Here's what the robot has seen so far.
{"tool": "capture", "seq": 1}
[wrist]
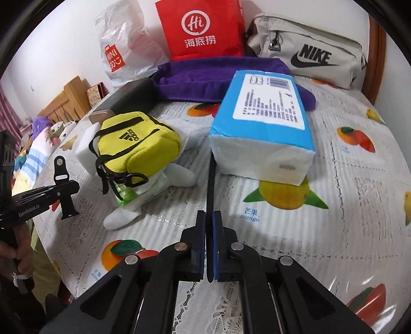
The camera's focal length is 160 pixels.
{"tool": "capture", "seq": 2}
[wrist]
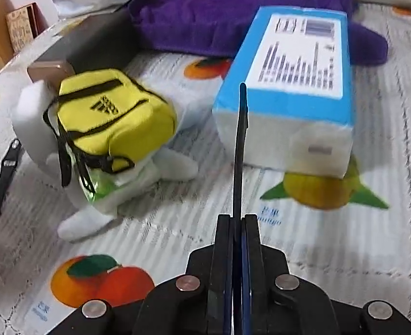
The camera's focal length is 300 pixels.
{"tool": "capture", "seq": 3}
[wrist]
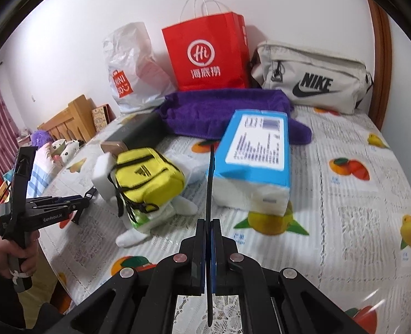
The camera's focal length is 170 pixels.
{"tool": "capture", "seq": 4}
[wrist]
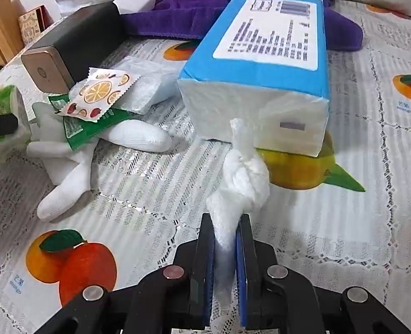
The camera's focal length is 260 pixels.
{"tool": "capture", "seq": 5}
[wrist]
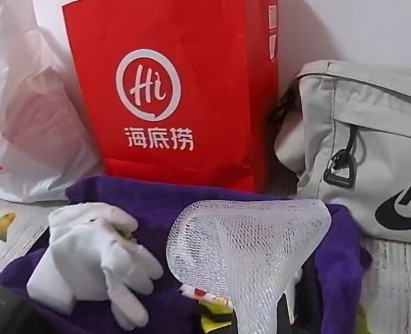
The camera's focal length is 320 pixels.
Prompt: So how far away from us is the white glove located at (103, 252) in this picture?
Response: Around 0.274 meters

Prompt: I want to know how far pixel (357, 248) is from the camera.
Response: Around 0.263 meters

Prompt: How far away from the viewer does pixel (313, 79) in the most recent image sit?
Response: Around 0.304 meters

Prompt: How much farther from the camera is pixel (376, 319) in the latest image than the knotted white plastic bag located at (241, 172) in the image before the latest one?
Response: 0.102 meters

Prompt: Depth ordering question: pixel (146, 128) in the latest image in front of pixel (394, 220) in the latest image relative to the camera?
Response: No

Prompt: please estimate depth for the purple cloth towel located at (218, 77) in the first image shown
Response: Around 0.326 meters

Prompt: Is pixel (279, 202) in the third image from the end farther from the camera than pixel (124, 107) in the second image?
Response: No

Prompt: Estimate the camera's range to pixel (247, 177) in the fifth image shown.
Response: Around 0.361 meters

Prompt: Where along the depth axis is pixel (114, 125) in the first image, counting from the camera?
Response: Around 0.152 meters

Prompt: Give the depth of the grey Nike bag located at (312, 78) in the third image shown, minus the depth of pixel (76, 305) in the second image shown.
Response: 0.160 meters

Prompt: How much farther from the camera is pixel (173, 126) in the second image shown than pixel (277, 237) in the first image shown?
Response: 0.067 meters

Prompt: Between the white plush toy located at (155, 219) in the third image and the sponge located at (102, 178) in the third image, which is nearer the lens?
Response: The white plush toy

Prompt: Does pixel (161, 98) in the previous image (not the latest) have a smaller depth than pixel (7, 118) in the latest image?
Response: Yes

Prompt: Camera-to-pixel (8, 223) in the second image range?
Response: Around 0.230 meters

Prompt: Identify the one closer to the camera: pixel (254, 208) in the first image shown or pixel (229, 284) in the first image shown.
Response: Pixel (229, 284) in the first image shown

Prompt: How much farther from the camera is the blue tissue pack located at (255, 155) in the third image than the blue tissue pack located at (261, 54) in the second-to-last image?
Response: 0.039 meters

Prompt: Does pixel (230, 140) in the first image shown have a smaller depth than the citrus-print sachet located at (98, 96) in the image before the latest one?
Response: Yes

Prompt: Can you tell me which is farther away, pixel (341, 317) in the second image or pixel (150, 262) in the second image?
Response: Pixel (150, 262) in the second image

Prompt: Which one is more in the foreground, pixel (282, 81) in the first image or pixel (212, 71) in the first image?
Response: Pixel (282, 81) in the first image

